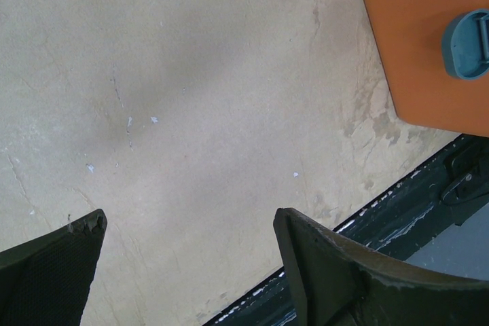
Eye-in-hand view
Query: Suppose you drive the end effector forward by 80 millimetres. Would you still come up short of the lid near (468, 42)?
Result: Yep.
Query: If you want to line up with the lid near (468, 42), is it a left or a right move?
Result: right
